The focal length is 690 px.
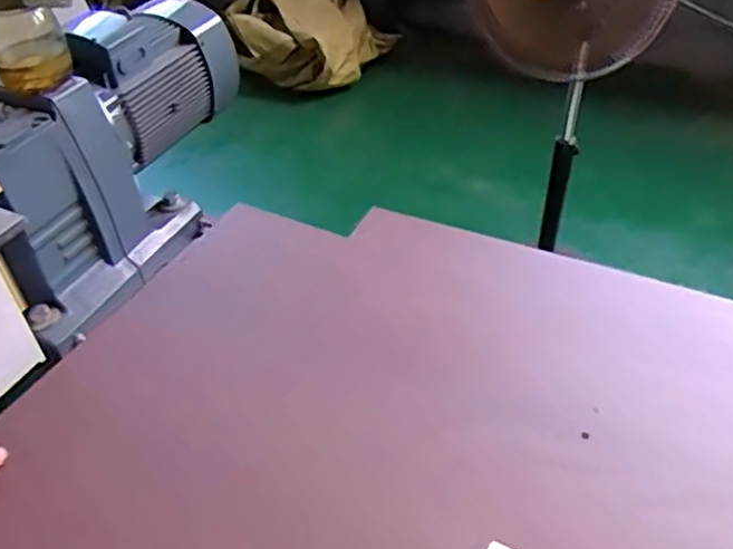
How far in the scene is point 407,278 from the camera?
892mm

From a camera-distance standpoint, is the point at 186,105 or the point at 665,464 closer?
the point at 665,464

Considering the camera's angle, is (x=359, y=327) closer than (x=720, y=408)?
No

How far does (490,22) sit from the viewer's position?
63.59 inches

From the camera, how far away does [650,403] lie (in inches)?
24.90

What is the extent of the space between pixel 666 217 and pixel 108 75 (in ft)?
5.641

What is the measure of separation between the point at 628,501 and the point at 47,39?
3.941 ft

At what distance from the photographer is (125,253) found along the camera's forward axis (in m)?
1.346

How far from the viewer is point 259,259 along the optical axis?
0.870m

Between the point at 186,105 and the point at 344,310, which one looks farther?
the point at 186,105

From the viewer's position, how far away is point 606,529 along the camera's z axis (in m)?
0.549

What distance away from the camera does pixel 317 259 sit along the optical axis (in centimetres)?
88.1

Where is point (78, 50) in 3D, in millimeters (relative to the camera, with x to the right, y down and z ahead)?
(-558, -433, 1314)

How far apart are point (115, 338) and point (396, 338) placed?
0.352 m

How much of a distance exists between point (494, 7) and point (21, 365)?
1232 mm

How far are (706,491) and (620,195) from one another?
188.1cm

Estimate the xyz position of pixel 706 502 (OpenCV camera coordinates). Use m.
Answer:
(0.270, 0.182, 0.556)

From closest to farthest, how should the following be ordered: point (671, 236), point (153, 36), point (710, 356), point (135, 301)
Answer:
1. point (710, 356)
2. point (135, 301)
3. point (153, 36)
4. point (671, 236)

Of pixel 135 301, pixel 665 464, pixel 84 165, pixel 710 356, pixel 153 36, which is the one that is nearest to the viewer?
pixel 665 464

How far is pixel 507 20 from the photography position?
157.3 centimetres

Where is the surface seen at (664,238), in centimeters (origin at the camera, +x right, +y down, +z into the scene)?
(94.4, -11.5, 222.6)

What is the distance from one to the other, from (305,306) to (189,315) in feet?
0.485

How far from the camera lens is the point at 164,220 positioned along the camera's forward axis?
1.444m
